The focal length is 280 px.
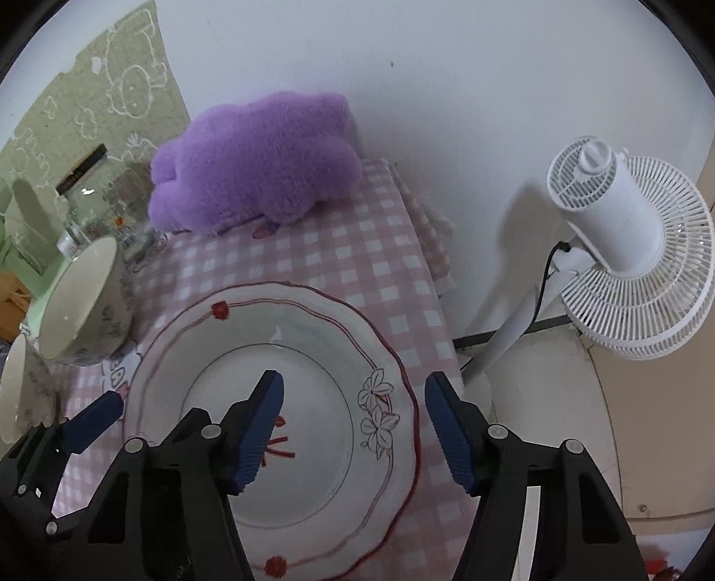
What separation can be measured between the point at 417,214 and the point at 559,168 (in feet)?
0.58

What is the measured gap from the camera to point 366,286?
19.3cm

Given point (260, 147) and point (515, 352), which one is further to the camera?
point (515, 352)

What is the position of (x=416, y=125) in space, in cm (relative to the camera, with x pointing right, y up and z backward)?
(6.9, 19.3, -28.0)

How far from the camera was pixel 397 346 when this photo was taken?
0.17m

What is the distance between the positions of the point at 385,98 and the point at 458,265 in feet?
1.12

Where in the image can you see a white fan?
[628, 248]

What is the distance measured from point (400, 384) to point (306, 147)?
0.19m

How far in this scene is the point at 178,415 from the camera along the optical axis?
138 millimetres

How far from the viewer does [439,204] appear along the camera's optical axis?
0.38 m

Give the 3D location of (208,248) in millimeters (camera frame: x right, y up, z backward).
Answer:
(-139, 41, -234)

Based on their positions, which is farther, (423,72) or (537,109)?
(537,109)

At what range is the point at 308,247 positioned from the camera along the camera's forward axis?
0.22m

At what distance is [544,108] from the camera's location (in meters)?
0.25

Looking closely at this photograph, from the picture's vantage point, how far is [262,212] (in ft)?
0.78

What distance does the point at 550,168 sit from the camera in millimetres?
227

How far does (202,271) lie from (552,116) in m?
0.46

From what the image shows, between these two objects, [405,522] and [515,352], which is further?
[515,352]
